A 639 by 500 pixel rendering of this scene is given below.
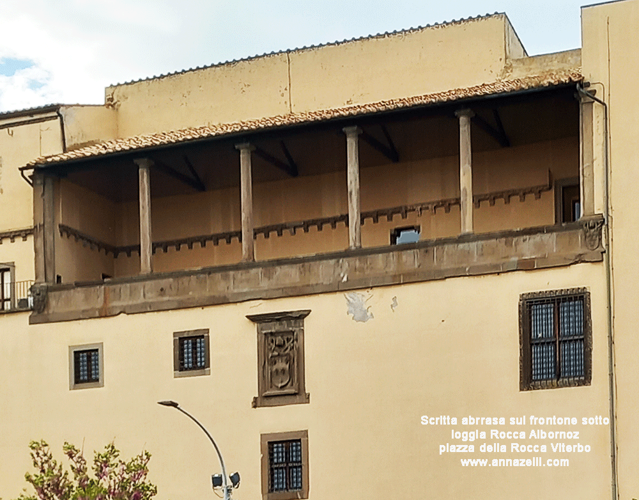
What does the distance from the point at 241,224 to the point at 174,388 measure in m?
5.89

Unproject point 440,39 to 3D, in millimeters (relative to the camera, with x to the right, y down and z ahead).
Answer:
(3176, -5506, 47125)

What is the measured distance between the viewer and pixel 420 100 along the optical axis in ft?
139

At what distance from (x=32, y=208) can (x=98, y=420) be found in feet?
21.5

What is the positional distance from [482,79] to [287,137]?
5.66 m

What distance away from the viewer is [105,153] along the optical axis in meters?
45.7

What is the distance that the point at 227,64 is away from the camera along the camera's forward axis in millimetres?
49781

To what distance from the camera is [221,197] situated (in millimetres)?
48688

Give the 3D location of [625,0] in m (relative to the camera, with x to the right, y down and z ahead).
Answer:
(7.01, -5.69, 41.09)

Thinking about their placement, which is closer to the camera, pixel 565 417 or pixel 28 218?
pixel 565 417

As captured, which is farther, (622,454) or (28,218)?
(28,218)

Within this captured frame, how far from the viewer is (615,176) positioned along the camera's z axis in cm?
4012

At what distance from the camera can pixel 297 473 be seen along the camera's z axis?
41.8 metres

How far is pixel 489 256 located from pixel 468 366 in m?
2.64

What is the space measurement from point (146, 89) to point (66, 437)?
444 inches

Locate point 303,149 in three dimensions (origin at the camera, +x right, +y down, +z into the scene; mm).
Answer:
(-401, -2575, 45969)

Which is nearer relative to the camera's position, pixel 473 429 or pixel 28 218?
pixel 473 429

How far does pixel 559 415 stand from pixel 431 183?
890 centimetres

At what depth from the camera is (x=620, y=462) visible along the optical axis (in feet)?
126

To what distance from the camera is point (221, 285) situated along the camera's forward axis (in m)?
43.8

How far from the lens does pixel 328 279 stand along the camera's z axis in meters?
42.7
